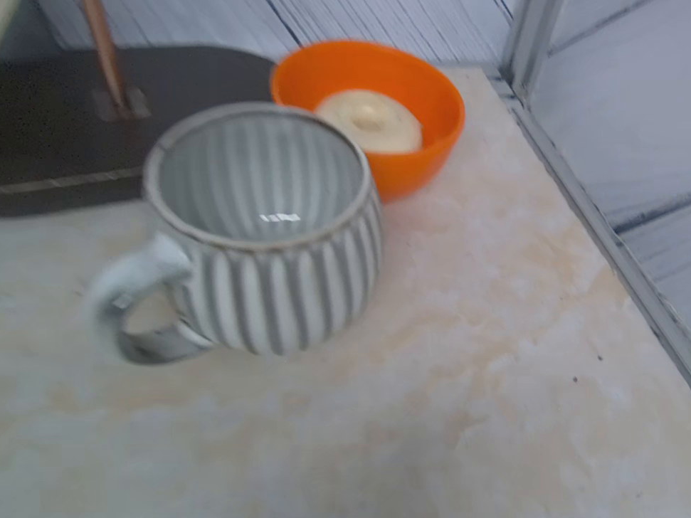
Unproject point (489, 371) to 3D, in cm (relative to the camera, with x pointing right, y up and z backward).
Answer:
(7.7, -5.7, -24.3)

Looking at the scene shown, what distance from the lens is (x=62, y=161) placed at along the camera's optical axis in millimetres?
301

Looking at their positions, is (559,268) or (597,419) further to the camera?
(559,268)

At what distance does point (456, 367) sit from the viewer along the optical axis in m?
0.244

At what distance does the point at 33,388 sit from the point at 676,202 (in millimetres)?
407

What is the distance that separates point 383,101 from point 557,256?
151 millimetres

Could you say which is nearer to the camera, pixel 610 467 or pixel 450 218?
pixel 610 467

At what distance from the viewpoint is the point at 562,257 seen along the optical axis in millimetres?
295

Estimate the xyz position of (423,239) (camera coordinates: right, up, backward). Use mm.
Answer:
(51, 11, -302)

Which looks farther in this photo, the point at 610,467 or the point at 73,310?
the point at 73,310

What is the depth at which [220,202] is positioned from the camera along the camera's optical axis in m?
0.249

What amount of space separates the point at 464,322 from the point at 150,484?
0.160 metres

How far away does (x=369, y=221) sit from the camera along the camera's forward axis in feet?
0.710

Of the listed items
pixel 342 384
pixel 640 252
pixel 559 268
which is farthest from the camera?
pixel 640 252

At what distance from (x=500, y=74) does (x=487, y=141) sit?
0.124 meters

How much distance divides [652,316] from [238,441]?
25.0cm

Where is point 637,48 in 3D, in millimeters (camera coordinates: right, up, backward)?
(242, 165, -366)

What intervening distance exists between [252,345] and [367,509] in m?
0.082

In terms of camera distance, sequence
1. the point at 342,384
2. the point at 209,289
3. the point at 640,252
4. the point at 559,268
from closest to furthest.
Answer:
the point at 209,289
the point at 342,384
the point at 559,268
the point at 640,252

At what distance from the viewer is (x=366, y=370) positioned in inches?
9.53

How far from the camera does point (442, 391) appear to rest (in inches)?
9.25

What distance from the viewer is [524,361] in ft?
0.811

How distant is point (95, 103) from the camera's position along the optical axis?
339 millimetres
